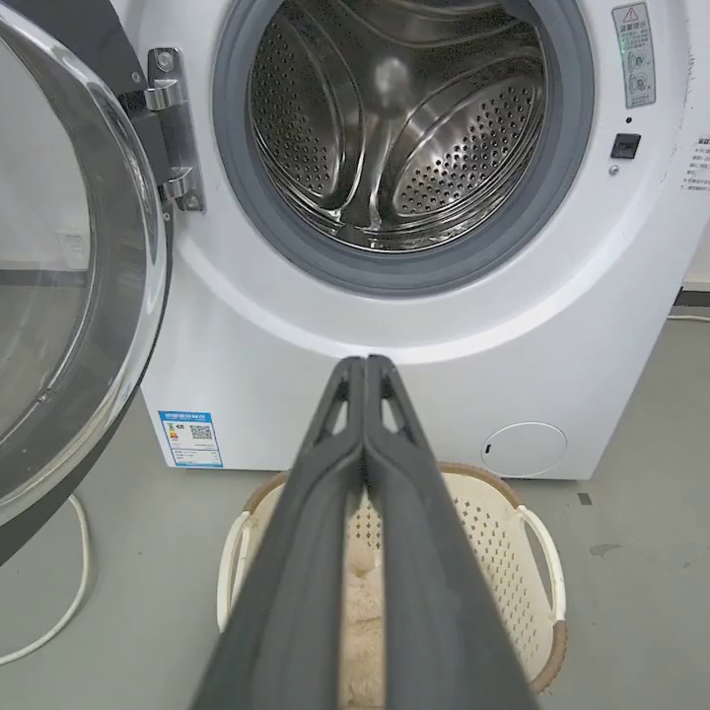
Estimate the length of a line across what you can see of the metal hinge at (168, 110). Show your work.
Real size ≈ 13.8 cm
Endpoints: (159, 49), (183, 209)
Apparent size = √((183 − 159)² + (209 − 49)²) = 162 px
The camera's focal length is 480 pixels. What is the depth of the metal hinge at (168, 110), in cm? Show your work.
Distance from the camera = focal length × real size / apparent size = 480 × 13.8 / 162 = 40.9 cm
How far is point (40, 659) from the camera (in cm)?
50.9
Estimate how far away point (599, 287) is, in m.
0.499
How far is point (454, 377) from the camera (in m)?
0.574
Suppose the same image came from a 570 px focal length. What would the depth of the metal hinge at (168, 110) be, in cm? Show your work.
Distance from the camera = focal length × real size / apparent size = 570 × 13.8 / 162 = 48.6 cm
